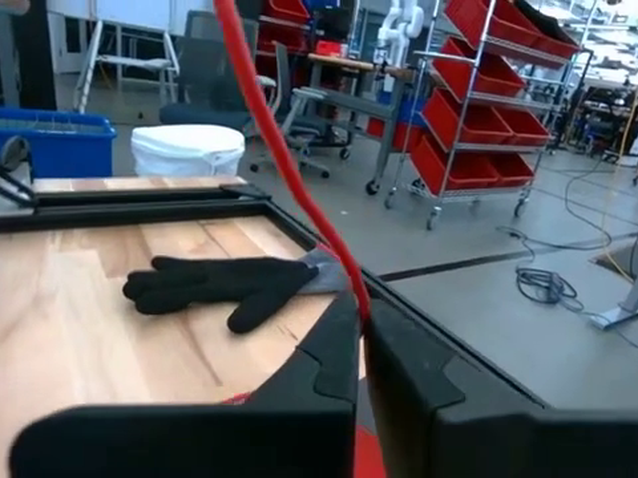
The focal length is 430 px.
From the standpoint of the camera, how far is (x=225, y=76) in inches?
108.97

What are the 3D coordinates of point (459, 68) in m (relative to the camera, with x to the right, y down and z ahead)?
(0.890, -1.085, 2.724)

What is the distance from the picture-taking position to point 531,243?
3.039 m

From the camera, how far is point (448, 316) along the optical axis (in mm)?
1951

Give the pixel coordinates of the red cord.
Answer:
(350, 267)

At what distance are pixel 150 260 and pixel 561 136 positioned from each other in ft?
20.354

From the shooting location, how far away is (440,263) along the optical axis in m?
2.470

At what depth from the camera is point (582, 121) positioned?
5.361 m

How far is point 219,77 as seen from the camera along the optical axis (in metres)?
2.781

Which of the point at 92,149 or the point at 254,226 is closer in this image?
the point at 254,226

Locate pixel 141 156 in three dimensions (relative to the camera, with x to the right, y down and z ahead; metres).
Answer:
(-0.631, -0.295, 1.528)

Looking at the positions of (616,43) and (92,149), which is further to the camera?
(616,43)

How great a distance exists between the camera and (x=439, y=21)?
2.992 meters

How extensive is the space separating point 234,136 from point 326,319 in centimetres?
177.5

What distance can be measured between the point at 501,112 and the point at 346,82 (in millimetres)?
1343

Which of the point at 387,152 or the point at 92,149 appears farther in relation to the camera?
the point at 387,152

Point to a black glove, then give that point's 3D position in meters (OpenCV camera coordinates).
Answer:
[219,282], at (-0.094, 0.041, 0.409)

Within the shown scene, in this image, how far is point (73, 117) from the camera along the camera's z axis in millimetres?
1846
